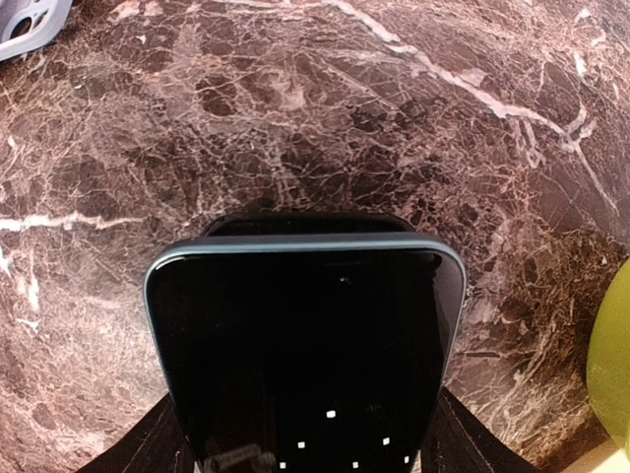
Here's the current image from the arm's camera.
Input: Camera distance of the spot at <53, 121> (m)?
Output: Around 0.115 meters.
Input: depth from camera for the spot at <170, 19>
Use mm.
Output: Around 115 millimeters.
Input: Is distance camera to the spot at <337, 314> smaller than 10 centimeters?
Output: Yes.
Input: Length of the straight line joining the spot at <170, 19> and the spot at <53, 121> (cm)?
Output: Around 6.8 centimeters.
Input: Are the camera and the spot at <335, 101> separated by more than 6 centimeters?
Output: Yes.
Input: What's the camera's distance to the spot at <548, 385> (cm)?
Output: Around 12.1 centimeters.
